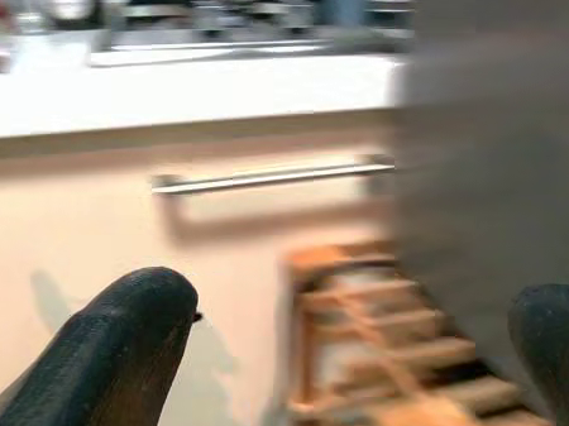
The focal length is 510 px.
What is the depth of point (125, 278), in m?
0.089
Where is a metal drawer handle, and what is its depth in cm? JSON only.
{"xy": [379, 163], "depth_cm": 46.2}
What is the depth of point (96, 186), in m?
0.417
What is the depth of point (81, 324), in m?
0.072
